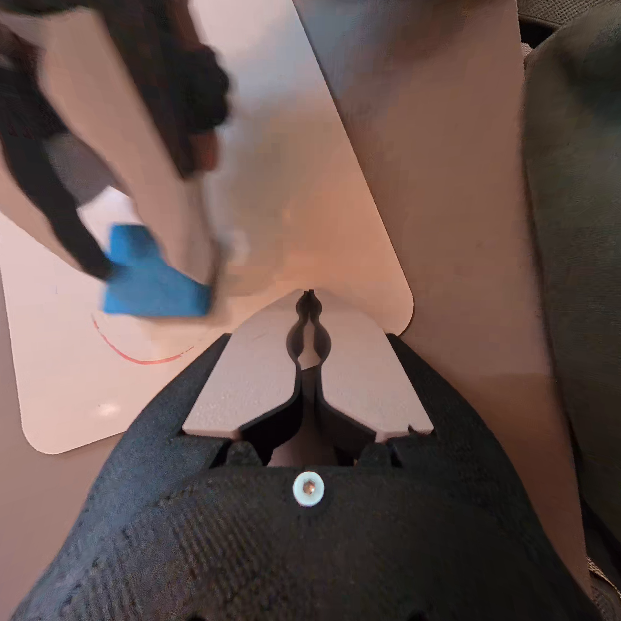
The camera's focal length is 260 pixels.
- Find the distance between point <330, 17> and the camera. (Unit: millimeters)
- About 173 mm.
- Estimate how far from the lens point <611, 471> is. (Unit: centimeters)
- About 11 cm.
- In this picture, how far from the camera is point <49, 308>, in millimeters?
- About 158 mm.
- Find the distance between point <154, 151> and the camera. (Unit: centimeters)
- About 9 cm.
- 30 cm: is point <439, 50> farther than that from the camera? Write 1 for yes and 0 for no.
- 0
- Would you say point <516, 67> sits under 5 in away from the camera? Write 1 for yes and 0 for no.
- 0
